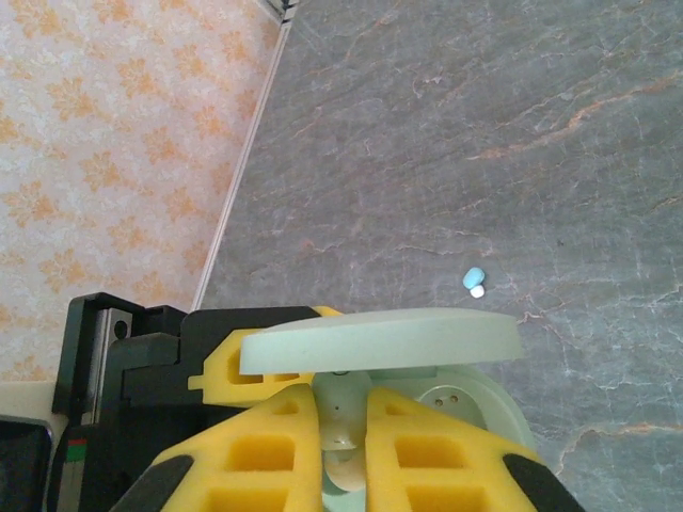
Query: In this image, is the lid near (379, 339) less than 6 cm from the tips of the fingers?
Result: Yep.
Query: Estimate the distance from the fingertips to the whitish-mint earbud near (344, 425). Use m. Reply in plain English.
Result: Straight-line range from the fingertips to the whitish-mint earbud near (344, 425): 0.006 m.
